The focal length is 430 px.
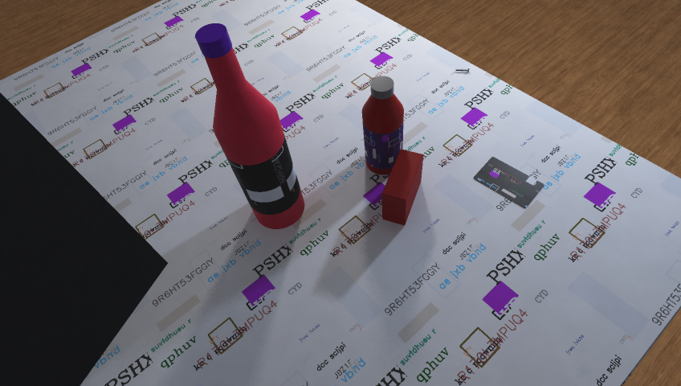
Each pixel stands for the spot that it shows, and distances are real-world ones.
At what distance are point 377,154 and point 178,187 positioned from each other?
32.3cm

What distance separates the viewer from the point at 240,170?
515 millimetres

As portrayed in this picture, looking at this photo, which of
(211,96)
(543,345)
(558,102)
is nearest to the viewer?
(543,345)

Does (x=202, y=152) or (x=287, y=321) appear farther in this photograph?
(x=202, y=152)

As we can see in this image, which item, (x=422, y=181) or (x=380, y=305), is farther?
(x=422, y=181)

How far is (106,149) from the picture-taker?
0.750 meters

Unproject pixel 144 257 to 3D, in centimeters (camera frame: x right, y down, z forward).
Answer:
(-20.4, 6.7, 44.3)

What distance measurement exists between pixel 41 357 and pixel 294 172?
0.330 m

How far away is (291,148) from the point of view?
2.329 ft

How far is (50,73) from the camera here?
0.895 m

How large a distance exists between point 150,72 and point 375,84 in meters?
0.543

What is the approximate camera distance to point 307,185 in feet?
2.175

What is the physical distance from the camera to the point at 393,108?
1.851 feet

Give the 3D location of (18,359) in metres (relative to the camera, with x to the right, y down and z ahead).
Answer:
(-0.260, 0.134, 0.343)

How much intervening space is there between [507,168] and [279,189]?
34.6 centimetres

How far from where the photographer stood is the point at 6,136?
0.937 feet

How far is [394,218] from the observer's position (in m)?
0.599

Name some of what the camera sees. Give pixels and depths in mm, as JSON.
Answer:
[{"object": "bottle", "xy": [250, 135], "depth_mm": 467}, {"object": "card", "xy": [508, 182], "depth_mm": 629}, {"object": "box", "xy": [401, 186], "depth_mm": 564}]
